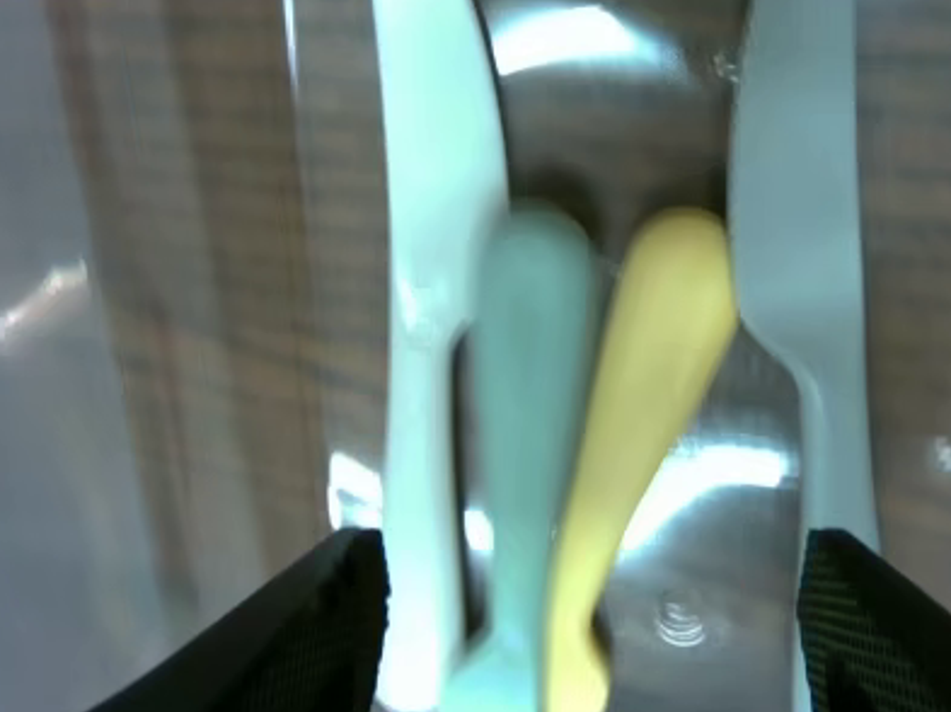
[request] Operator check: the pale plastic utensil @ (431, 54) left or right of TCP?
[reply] left
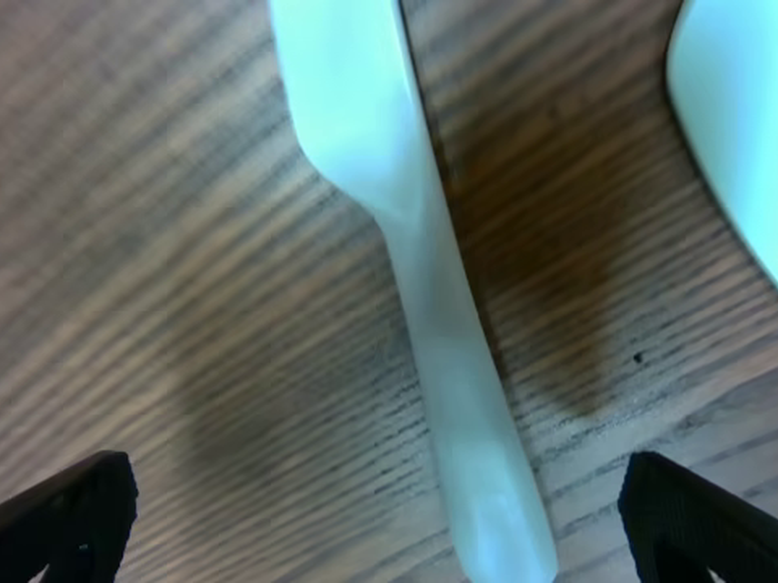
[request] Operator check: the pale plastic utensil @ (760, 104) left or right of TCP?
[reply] right
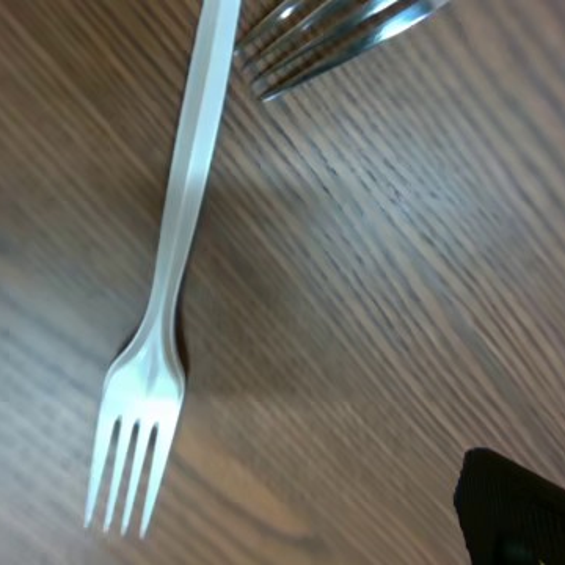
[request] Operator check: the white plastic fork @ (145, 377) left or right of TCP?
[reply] left
